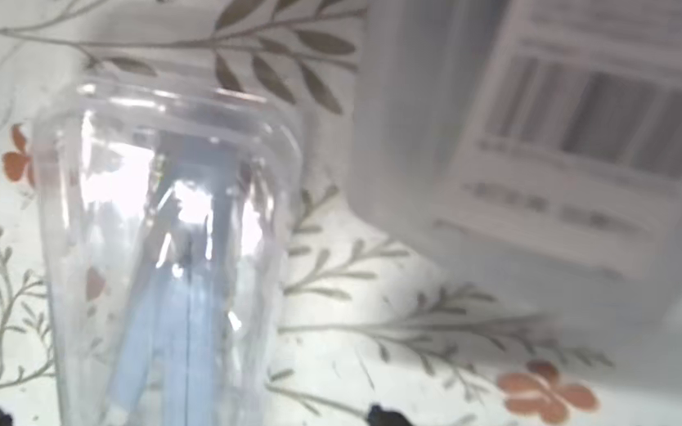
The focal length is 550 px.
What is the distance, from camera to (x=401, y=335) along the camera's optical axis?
0.114m

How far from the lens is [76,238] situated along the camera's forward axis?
4.47 inches

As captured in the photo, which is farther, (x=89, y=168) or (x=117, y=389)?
(x=117, y=389)

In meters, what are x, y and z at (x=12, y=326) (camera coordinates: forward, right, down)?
(0.132, -0.086, 0.029)

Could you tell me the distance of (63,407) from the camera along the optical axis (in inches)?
5.73

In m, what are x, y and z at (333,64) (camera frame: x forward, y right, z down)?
(0.087, -0.002, -0.022)

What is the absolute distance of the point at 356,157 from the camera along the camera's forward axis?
0.095 metres

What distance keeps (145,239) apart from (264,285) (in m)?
0.026

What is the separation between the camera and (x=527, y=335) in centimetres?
10.9

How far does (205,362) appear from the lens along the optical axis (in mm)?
126

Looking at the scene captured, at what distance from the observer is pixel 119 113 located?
0.096m

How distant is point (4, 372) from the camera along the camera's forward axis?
0.143 metres

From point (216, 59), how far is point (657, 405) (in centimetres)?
9.1

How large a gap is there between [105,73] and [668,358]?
0.103 metres

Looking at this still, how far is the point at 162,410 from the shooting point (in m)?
0.137

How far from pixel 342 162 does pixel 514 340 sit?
0.138 feet

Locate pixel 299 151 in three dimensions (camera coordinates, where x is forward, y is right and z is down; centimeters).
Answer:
(9.6, -0.8, -1.0)

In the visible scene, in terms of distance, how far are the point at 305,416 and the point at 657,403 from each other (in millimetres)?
62

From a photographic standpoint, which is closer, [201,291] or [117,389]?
[201,291]
